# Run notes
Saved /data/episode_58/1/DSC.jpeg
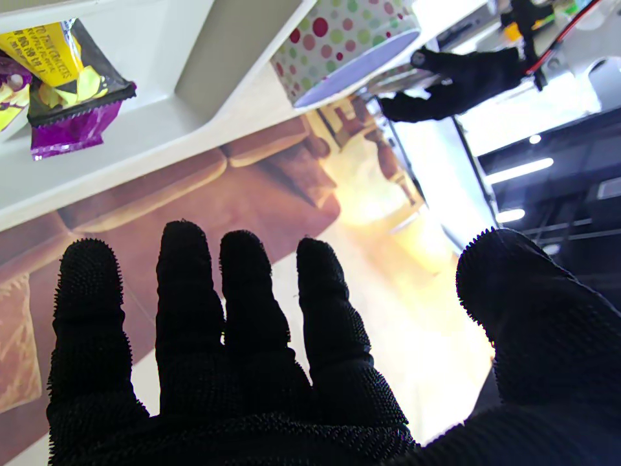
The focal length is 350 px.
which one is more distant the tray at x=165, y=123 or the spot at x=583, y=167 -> The spot at x=583, y=167 is the more distant one.
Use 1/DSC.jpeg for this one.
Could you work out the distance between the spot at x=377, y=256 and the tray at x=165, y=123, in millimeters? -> About 897 mm, straight-line.
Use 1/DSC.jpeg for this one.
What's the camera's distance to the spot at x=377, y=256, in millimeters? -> The depth is 1138 mm.
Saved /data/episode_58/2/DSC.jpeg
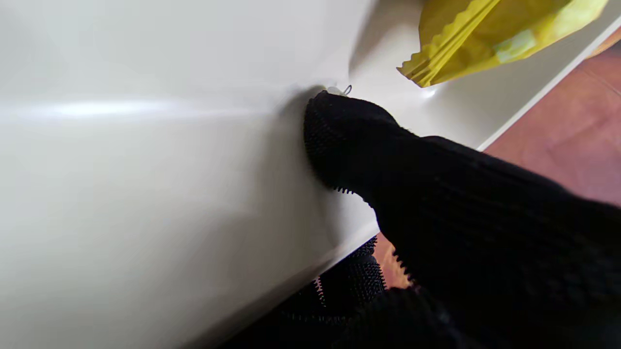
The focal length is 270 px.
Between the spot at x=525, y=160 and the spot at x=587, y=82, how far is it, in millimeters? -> That's roughly 213 mm.
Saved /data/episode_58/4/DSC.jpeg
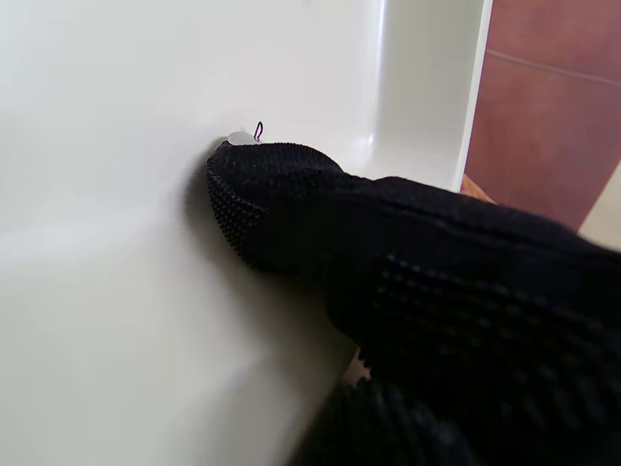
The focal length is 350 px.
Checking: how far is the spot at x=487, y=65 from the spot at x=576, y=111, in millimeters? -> The distance is about 147 mm.
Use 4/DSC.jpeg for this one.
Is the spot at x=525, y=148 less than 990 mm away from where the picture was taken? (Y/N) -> Y
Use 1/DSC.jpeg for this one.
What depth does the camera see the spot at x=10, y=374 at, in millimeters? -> Somewhere near 593 mm.
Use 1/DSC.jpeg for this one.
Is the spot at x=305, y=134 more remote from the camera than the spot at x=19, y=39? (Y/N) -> Y
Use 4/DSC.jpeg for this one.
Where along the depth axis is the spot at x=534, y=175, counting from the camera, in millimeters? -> Roughly 582 mm.
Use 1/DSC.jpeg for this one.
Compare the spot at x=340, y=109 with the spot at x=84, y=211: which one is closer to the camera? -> It's the spot at x=84, y=211.
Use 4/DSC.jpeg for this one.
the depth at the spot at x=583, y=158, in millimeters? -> 554 mm, roughly.
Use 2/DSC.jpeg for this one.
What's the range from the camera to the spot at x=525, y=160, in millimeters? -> About 572 mm.
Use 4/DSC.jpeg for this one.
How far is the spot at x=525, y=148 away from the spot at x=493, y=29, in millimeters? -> roughly 194 mm
